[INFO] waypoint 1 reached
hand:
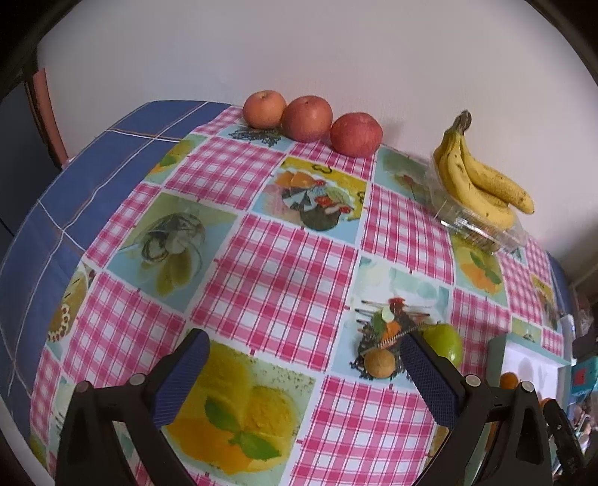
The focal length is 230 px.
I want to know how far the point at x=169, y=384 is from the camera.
2.5 in
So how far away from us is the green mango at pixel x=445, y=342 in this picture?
6.3 in
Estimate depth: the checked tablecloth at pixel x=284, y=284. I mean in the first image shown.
8.0 in
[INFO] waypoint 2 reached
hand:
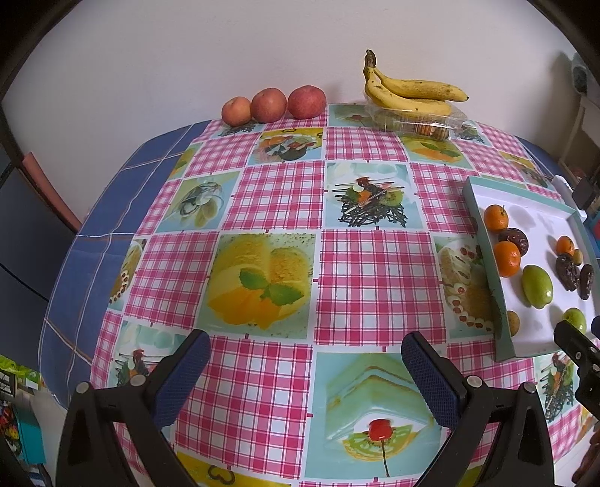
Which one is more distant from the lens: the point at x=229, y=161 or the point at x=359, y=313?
The point at x=229, y=161
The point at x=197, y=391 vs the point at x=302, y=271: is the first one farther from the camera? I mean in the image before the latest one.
No
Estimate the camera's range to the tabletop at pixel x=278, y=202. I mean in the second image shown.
11.1 in
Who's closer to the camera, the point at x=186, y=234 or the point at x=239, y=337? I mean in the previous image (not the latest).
The point at x=239, y=337
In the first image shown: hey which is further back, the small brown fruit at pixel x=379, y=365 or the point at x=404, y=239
The point at x=404, y=239
